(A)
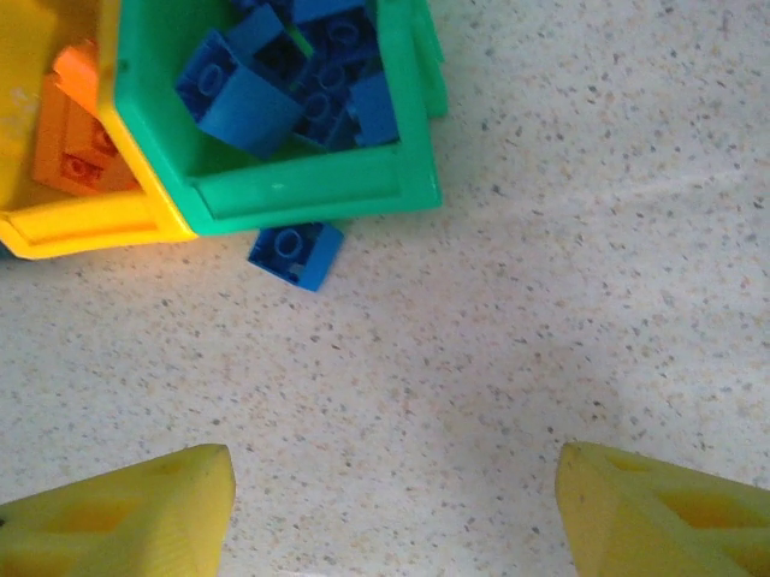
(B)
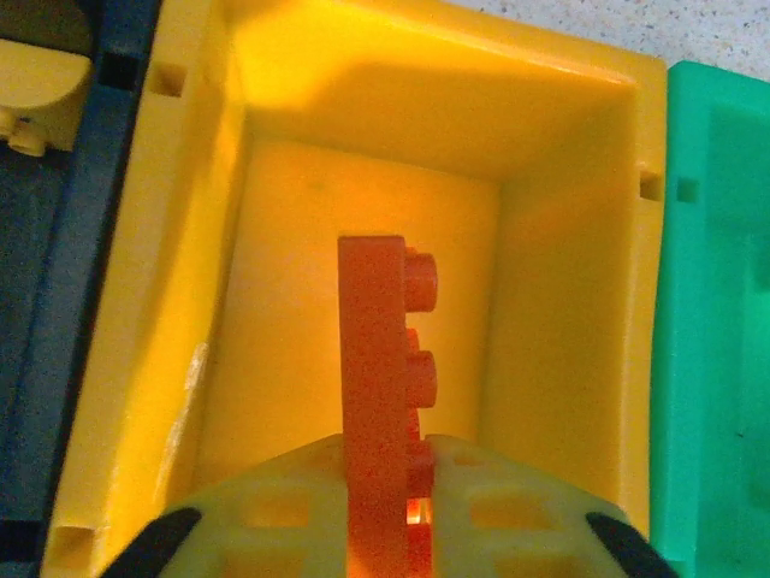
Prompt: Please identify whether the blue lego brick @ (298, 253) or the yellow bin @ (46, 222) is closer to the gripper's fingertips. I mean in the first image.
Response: blue lego brick

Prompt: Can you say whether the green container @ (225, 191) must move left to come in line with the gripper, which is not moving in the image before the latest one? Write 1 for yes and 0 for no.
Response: 0

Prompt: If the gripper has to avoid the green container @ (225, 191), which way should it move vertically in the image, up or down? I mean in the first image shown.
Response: down

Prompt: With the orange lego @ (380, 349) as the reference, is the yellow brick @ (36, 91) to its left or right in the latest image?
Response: left

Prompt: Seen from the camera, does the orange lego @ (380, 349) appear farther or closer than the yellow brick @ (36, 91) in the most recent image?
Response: closer

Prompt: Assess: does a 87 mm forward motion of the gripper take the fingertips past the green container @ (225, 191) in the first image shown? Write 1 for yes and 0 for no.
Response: 0

